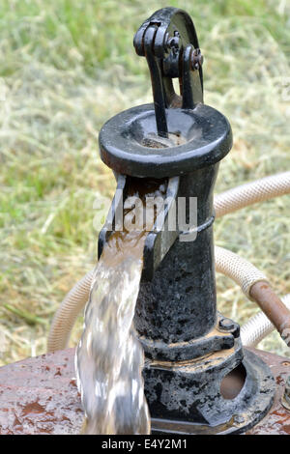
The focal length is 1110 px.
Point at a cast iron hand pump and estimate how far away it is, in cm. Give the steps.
Pixel: (174, 266)
Opposite edges: (154, 14), (206, 431)
Size in the image = √((206 - 154)² + (431 - 14)²) = 420 px
Real size ≈ 42.7 cm
Distance from the camera = focal length × real size / size in the image = 1110 × 42.7 / 420 = 112.8 cm
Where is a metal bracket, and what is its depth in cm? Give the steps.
Pixel: (171, 62)
Opposite edges: (165, 8), (167, 136)
Size in the image = √((167 - 165)² + (136 - 8)²) = 128 px
Real size ≈ 12.6 cm
Distance from the camera = focal length × real size / size in the image = 1110 × 12.6 / 128 = 109.3 cm
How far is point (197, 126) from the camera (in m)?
1.096
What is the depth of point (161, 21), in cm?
107.1
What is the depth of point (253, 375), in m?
1.207
